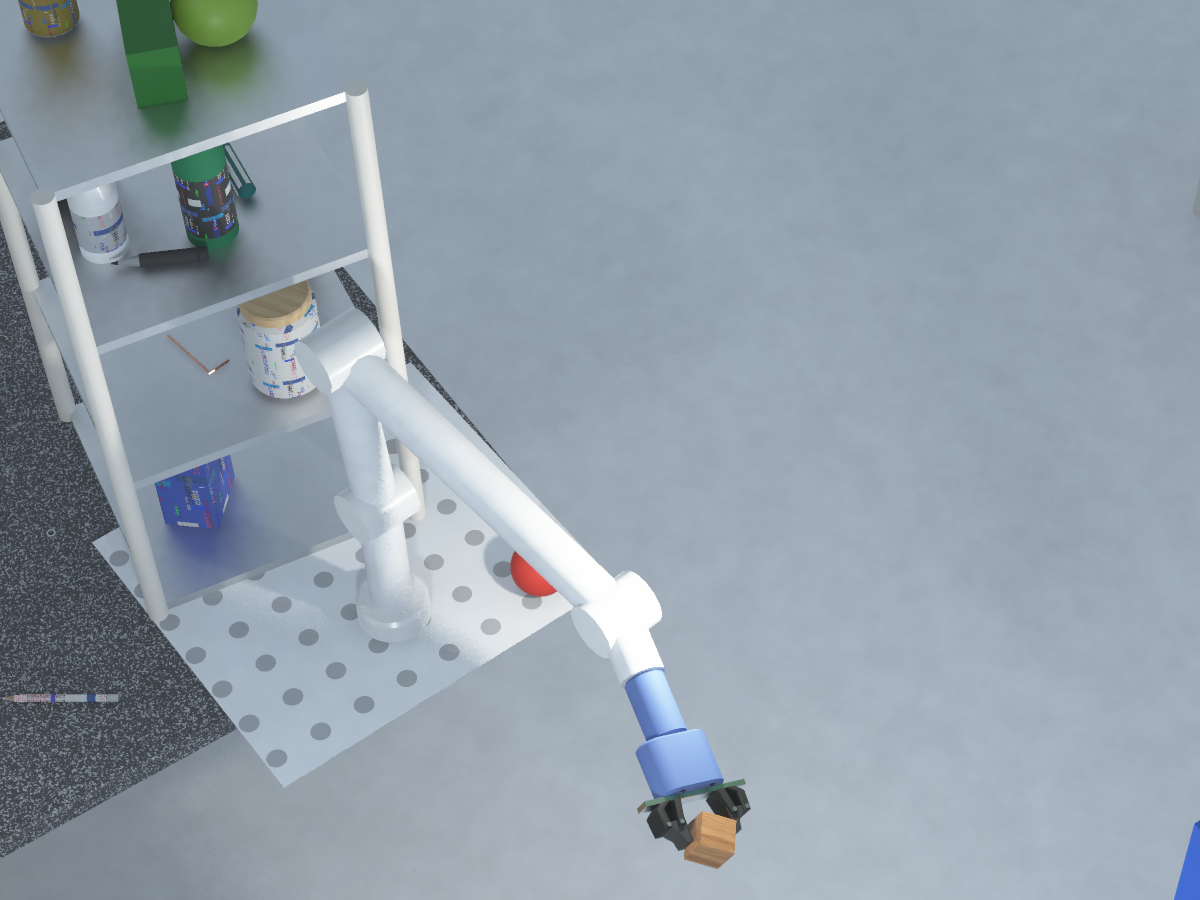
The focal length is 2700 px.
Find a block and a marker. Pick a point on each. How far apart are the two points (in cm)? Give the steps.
Block: pixel (152, 52), depth ≈ 245.4 cm
Marker: pixel (166, 257), depth ≈ 266.0 cm
Gap across the image ≈ 17.3 cm
Depth gap = 266.0 - 245.4 = 20.6 cm
Total distance = √(gap across the image² + depth gap²) = √(17.3² + 20.6²) = 26.9 cm
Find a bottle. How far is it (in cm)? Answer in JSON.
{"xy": [99, 224], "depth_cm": 263.1}
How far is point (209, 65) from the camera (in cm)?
253.7
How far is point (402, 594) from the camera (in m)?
2.875
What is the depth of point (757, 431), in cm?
390.9
